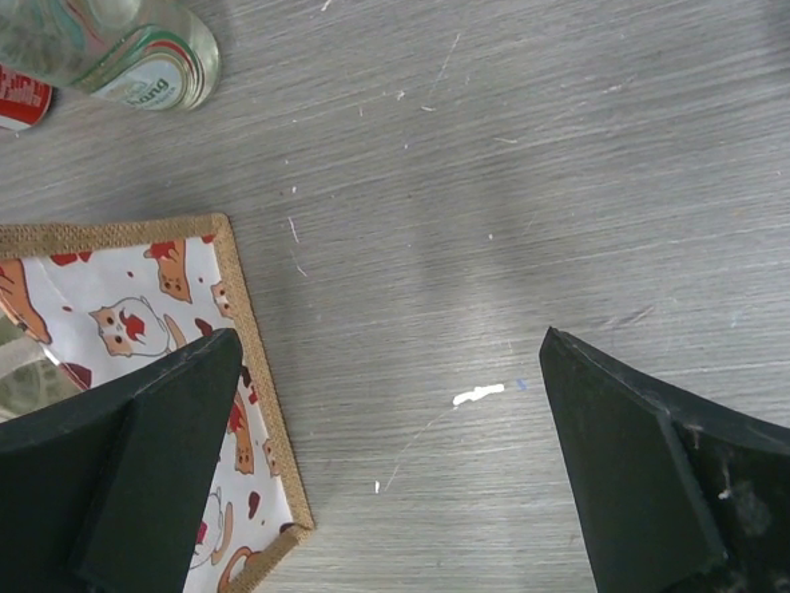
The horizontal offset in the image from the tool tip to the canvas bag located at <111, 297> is 0.131m left.
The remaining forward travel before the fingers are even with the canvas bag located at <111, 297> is 0.067m.
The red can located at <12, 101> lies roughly 0.342m from the fingertips.
